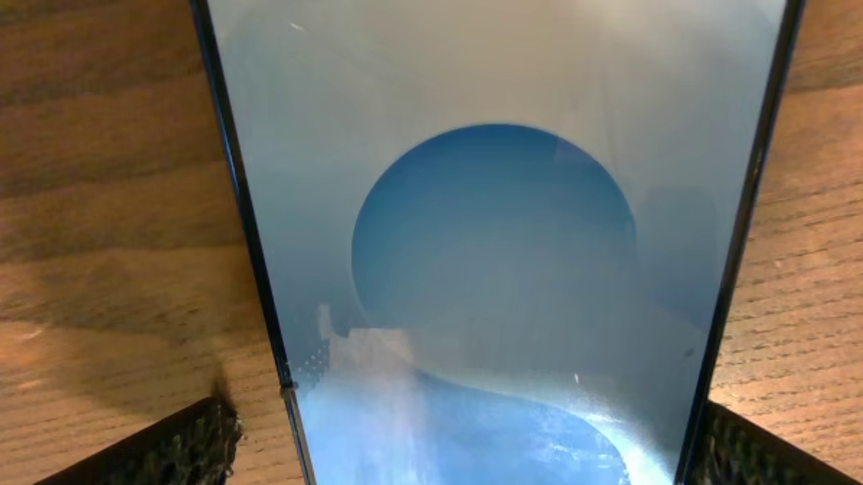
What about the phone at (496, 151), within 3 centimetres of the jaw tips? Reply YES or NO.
NO
